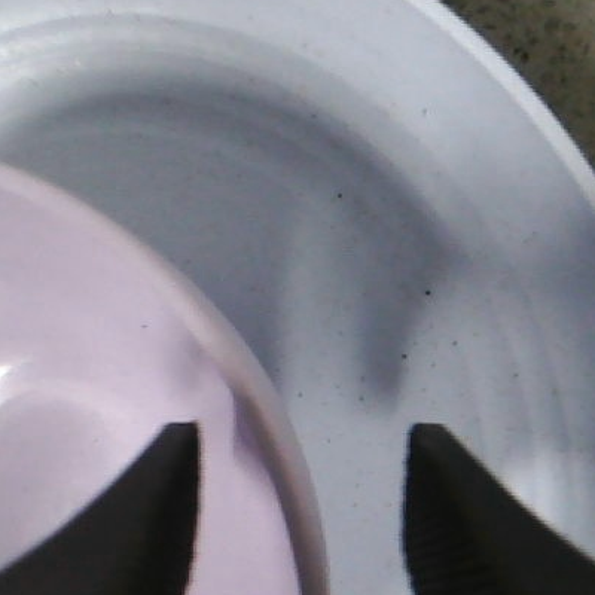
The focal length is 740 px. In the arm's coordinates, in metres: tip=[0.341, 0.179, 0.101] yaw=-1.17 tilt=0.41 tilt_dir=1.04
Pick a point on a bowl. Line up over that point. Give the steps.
Bowl: at (17, 345)
Spot straight below the gripper: (335, 441)
Offset right in the image ≈ -0.067 m
Offset up in the image ≈ 0.015 m
Image right, in the arm's axes = (cos(yaw), sin(yaw)) = (cos(-1.17), sin(-1.17)) = (0.390, -0.921)
Image up, in the arm's axes = (-sin(yaw), cos(yaw)) = (0.921, 0.390)
Move = offset right · image right + offset up · image up = -0.067 · (0.390, -0.921) + 0.015 · (0.921, 0.390) = (-0.012, 0.068) m
Goal = tip + move = (0.341, 0.179) + (-0.012, 0.068) = (0.329, 0.247) m
Distance to move = √((-0.012)² + 0.068²) = 0.069 m
Lined up before the move (within 0.02 m)? 0.069 ≥ 0.02, so no
